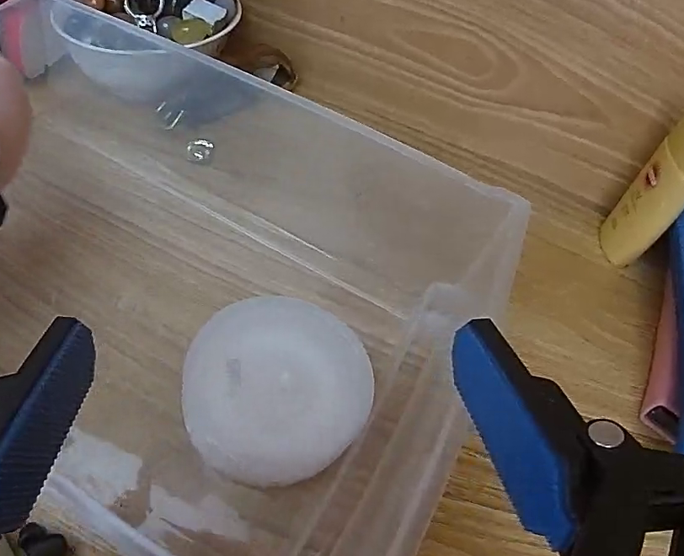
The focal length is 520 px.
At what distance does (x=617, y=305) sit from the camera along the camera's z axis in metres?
0.28

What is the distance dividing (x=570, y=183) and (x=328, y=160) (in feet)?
0.64

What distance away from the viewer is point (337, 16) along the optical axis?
11.08 inches

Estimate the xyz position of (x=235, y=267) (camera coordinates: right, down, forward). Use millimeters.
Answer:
(-48, -4, 231)

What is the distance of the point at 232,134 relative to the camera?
0.728 ft

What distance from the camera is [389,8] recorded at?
26.9cm

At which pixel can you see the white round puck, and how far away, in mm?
(280, 388), 166 mm

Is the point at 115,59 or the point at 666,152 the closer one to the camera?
the point at 115,59

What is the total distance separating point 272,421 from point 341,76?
8.97 inches

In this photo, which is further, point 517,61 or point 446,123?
point 446,123

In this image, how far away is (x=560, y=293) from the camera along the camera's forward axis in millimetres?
273

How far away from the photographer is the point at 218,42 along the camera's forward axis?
0.25 meters

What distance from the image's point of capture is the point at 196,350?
166 mm

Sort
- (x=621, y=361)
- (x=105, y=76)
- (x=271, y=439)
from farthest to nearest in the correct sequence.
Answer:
(x=621, y=361)
(x=105, y=76)
(x=271, y=439)

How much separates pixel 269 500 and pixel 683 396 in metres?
0.19

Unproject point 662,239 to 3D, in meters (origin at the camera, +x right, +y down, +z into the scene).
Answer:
(0.232, -0.017, 0.325)

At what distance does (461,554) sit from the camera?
182mm

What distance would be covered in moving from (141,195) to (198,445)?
0.432ft
